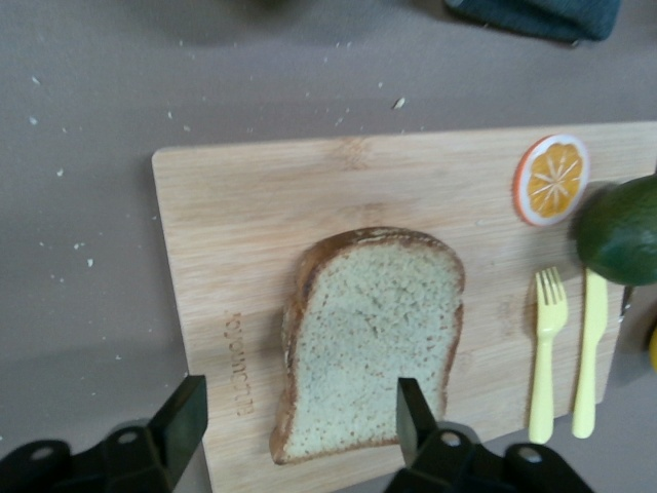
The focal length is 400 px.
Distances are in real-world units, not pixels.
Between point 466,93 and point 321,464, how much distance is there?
256 millimetres

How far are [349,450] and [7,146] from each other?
0.243 metres

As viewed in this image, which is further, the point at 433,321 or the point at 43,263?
the point at 433,321

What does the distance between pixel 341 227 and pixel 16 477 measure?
0.536 feet

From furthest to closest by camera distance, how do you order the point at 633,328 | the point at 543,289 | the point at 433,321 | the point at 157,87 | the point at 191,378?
1. the point at 633,328
2. the point at 543,289
3. the point at 433,321
4. the point at 157,87
5. the point at 191,378

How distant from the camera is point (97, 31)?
172mm

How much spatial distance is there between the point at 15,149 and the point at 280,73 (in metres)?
0.125

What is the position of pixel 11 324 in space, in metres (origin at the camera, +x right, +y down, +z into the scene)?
(-0.158, 0.038, 0.195)

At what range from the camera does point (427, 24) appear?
0.215 meters

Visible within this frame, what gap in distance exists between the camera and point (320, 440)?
0.239 metres

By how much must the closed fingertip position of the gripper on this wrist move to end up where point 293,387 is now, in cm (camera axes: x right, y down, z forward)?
(-1.1, 1.9, 5.9)

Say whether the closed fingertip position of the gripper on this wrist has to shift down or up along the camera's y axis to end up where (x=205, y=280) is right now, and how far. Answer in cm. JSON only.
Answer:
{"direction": "up", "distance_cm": 4.3}

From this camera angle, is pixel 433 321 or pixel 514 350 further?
pixel 514 350

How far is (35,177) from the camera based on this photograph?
0.591 feet

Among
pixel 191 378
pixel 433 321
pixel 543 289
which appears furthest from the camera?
pixel 543 289

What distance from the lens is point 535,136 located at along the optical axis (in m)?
0.240

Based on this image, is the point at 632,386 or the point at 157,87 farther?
the point at 632,386

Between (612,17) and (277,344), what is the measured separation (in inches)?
10.55

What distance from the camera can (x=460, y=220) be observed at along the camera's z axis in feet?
0.793

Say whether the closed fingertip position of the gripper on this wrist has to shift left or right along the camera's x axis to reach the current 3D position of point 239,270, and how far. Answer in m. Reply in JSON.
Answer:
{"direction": "left", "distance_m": 0.037}

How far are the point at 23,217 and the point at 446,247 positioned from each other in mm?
217

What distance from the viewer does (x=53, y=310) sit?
7.84 inches

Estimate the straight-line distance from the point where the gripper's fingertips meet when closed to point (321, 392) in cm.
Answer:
7.2

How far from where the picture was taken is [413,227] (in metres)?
0.235

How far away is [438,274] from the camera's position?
229 mm

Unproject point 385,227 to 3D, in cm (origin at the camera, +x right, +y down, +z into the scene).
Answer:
(3.1, -1.2, 22.7)

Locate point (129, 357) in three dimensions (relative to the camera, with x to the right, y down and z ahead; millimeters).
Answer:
(-111, 61, 218)
